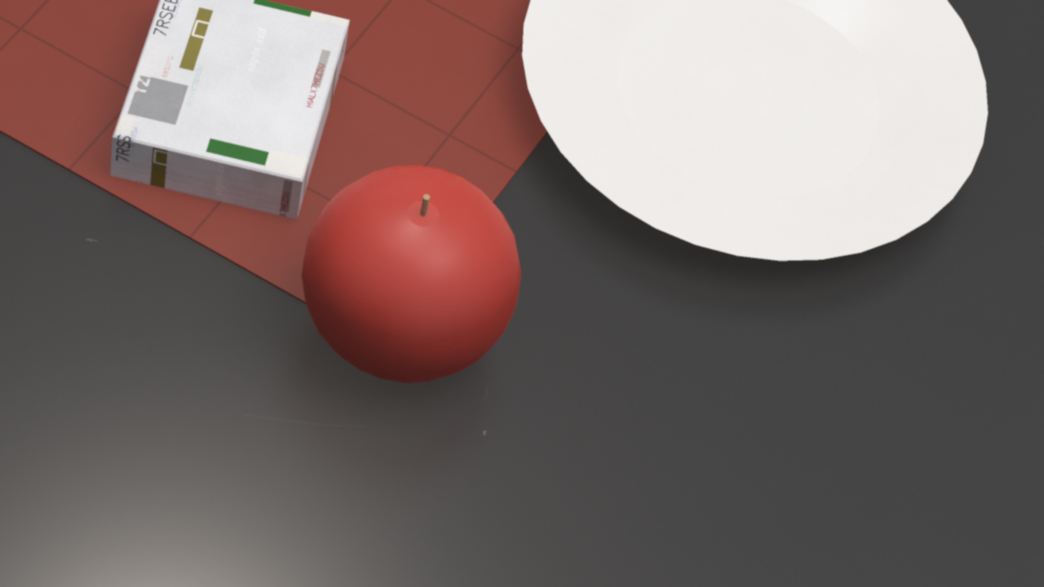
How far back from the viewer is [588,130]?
1210mm

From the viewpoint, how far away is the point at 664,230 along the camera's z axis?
1.179m

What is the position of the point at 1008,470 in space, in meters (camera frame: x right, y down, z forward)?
(0.188, 0.068, 1.160)

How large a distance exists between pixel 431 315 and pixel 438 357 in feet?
0.065

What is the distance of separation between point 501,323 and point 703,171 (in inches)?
5.78

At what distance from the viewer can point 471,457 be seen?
1.128 meters

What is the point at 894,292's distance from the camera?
120.3cm

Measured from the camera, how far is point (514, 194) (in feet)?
3.948

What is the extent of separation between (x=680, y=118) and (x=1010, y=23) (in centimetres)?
16.5

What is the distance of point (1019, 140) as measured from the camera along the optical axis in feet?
4.130

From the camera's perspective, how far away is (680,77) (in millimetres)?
1245

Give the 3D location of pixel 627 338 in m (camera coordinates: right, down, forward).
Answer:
(0.041, 0.018, 1.170)

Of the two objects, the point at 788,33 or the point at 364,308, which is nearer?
the point at 364,308

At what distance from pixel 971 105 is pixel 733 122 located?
0.099 meters

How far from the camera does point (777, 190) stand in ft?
3.995

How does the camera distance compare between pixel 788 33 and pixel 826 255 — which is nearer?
pixel 826 255
